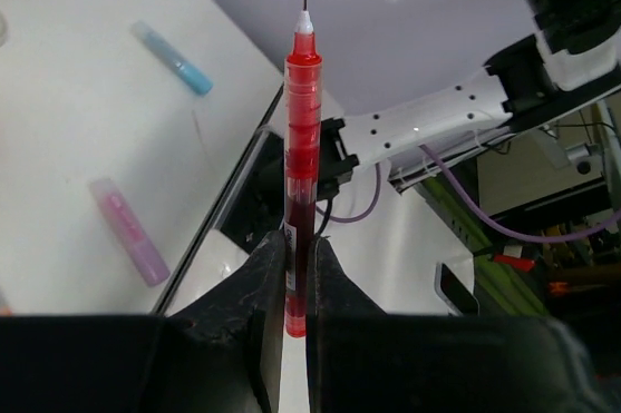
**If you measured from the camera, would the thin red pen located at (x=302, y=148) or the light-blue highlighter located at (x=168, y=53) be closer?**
The thin red pen

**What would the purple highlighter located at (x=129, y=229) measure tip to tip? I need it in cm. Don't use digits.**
Twelve centimetres

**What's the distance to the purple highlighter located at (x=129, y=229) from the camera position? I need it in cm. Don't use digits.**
Forty-three centimetres

